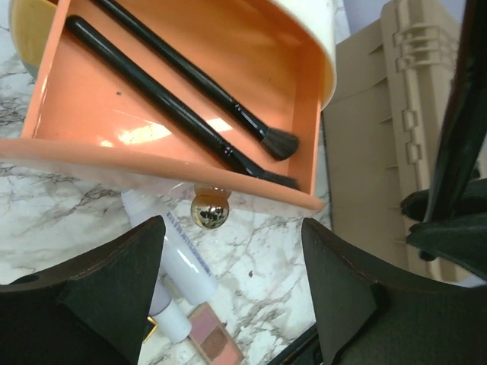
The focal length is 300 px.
Quick one: fingertip distance to the black fan brush at (80, 28), in millimeters?
130
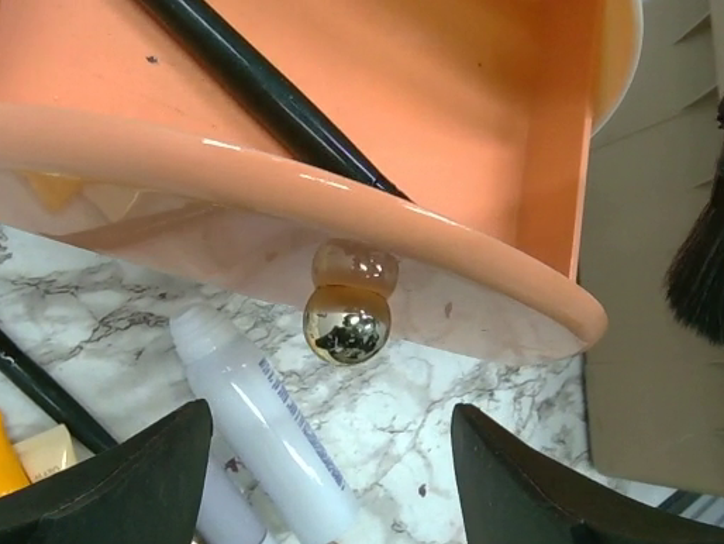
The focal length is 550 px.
Quick one: fingertip distance to the brush handle at (281, 106), in millimeters?
87
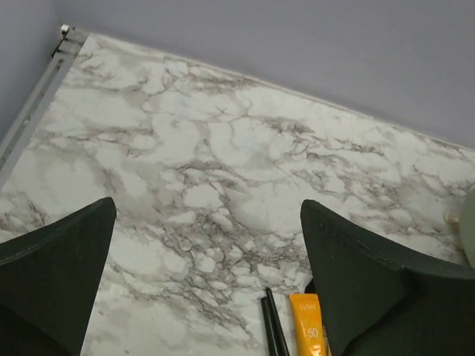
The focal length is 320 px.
Quick one: fingertip distance to the orange tube, in millimeters?
346
